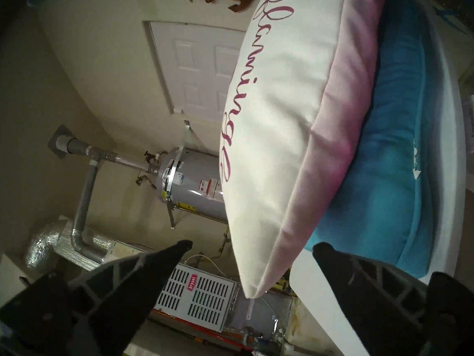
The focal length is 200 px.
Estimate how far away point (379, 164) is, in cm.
16.8
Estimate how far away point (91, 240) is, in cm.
163.1
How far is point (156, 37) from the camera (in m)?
1.152
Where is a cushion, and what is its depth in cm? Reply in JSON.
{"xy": [302, 85], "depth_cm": 14.8}
